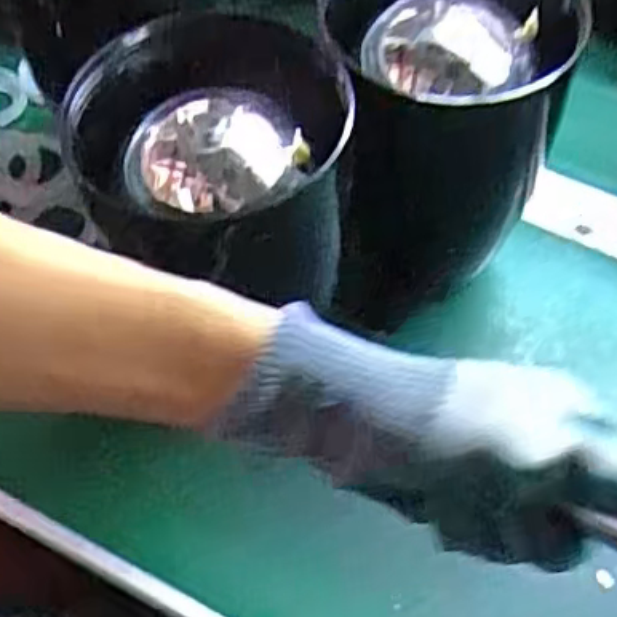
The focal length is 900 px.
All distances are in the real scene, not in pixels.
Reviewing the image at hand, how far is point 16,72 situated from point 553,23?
1.300 ft

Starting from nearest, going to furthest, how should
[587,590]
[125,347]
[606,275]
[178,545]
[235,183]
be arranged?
[125,347] < [235,183] < [587,590] < [178,545] < [606,275]

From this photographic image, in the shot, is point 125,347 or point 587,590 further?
point 587,590

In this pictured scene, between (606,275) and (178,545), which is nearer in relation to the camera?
(178,545)

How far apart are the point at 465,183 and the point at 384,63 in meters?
0.073

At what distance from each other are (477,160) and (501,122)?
2.9 centimetres

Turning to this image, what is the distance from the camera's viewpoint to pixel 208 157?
0.409 meters

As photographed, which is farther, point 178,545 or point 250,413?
point 178,545

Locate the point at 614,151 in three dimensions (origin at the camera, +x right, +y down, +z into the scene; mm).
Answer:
(244, -125, 718)

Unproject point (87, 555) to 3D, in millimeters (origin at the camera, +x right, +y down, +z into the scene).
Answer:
(-119, 133, 481)

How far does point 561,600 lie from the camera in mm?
479

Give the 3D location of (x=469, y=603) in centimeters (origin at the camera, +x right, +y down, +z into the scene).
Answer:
(8.9, 16.3, 48.5)

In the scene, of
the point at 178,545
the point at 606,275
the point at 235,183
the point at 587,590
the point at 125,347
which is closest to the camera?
the point at 125,347

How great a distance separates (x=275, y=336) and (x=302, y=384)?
1.9 cm

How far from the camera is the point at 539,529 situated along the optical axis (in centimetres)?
30.2

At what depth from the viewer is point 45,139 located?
0.658 m

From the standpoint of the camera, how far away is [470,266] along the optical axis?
543 millimetres

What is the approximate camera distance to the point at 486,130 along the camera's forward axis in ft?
1.425

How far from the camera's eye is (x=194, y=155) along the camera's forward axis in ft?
1.357

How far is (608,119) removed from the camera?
0.714 meters

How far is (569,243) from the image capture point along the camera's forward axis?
0.595 meters

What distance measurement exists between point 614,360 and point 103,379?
0.344 meters
